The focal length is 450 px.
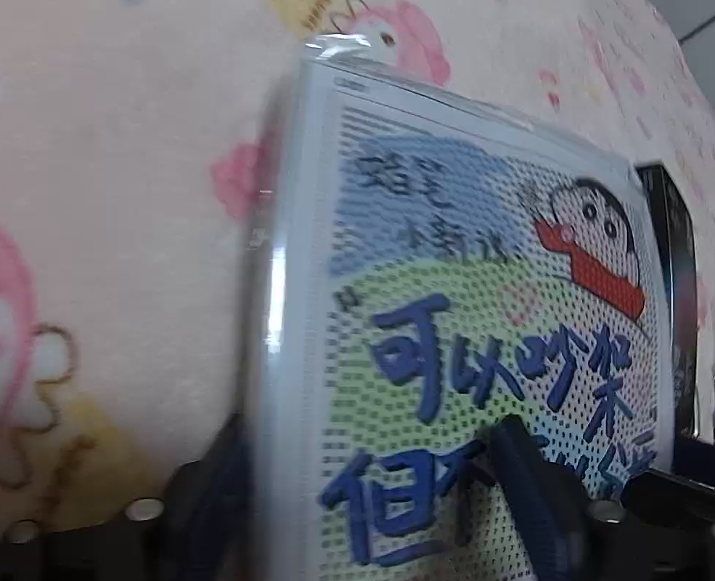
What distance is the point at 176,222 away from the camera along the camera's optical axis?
4.44 inches

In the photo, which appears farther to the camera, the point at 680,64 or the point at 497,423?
the point at 680,64

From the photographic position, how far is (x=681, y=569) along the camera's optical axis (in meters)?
0.054

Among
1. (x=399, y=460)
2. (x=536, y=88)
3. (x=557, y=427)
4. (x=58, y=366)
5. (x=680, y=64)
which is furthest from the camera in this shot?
(x=680, y=64)

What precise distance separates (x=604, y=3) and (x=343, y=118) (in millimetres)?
752

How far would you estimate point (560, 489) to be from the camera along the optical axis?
0.078 metres

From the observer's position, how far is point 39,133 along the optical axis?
0.088 metres

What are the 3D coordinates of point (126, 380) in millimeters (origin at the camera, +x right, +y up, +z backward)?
(-54, -20, -93)

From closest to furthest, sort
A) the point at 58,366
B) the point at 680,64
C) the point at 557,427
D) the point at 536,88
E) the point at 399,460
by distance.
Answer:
the point at 58,366 → the point at 399,460 → the point at 557,427 → the point at 536,88 → the point at 680,64

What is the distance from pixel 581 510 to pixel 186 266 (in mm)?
110

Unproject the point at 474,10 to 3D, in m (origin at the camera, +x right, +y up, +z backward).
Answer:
(0.072, 0.178, -0.236)

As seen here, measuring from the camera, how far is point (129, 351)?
0.312 ft

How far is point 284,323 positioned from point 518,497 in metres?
0.067

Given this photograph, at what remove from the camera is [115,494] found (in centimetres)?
8.2

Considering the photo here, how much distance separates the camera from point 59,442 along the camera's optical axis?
0.076 meters

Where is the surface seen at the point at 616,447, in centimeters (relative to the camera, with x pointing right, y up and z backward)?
(9.2, -5.5, -13.2)

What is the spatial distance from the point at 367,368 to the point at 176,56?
11.4 cm

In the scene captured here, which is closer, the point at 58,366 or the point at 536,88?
the point at 58,366

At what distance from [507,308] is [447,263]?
0.075ft

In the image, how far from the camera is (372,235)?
11.3 centimetres

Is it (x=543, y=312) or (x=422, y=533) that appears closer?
(x=422, y=533)

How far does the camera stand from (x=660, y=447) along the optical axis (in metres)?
0.145

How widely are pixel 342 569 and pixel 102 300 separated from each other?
85mm
